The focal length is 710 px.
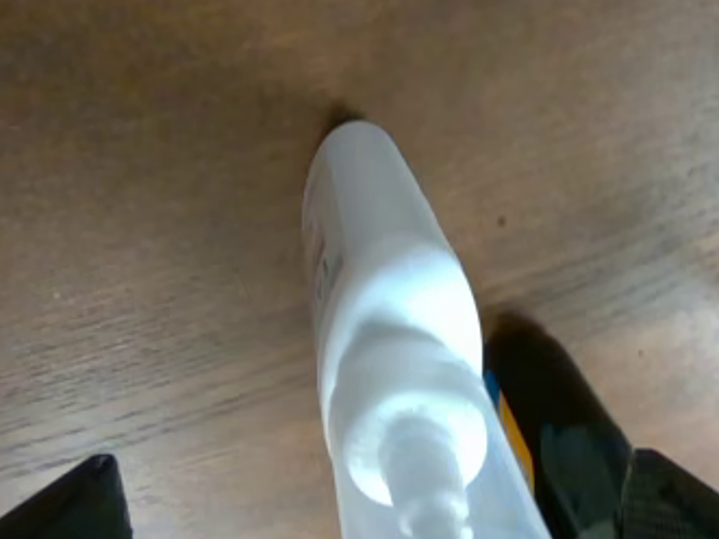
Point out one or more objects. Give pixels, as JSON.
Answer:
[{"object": "clear spray bottle", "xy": [389, 318]}]

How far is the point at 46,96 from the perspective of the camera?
20.3cm

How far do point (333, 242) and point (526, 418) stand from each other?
10.1cm

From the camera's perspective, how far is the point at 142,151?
0.212 meters

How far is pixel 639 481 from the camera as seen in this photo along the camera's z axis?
3.51 inches

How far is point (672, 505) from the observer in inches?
3.13

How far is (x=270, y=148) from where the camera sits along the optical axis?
21.5 centimetres

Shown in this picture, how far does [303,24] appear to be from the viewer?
7.86 inches

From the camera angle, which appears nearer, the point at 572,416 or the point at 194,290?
the point at 572,416

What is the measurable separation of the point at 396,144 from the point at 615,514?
0.378ft

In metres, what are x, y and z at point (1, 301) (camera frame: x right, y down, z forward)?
(-0.115, 0.010, 0.230)

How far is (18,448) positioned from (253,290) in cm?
10.5

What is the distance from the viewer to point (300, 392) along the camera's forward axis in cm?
25.5

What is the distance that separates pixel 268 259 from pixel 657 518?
0.165m

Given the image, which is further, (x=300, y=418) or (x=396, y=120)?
(x=300, y=418)

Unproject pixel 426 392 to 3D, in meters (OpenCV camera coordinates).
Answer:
(0.011, 0.020, 0.118)

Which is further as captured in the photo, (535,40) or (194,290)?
(194,290)

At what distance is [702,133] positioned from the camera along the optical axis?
8.87 inches
